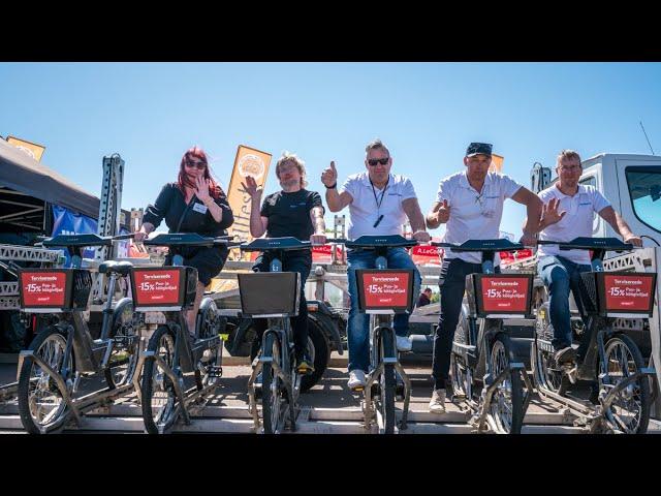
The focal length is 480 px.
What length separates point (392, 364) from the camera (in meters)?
2.97

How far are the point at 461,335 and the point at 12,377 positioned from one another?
16.0 ft

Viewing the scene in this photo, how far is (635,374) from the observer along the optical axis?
2.93m

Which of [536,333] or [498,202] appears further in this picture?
[536,333]

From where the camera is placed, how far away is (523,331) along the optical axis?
5145 mm

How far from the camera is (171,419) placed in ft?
10.6

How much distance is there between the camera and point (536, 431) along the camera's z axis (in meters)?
3.27

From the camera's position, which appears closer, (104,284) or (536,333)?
(536,333)

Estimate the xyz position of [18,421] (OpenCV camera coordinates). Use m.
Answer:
(-2.16, 1.20, 3.31)

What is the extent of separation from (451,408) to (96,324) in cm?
400

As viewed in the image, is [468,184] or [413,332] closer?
[468,184]

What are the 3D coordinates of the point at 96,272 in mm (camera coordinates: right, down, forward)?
(-2416, 251, 4941)

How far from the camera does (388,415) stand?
9.46 ft

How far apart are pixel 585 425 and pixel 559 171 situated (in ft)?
6.98

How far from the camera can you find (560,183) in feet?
13.9

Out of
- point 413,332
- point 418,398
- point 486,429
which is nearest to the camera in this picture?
point 486,429

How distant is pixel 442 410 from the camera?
3.53 m

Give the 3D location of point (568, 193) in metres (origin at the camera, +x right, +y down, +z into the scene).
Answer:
(2.09, -0.48, 4.21)

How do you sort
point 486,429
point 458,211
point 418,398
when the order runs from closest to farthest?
1. point 486,429
2. point 458,211
3. point 418,398

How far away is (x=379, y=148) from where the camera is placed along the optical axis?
3676 millimetres

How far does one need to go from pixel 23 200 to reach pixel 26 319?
10.7 ft

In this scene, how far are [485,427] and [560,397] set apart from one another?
3.53ft

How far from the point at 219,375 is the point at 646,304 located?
10.9ft
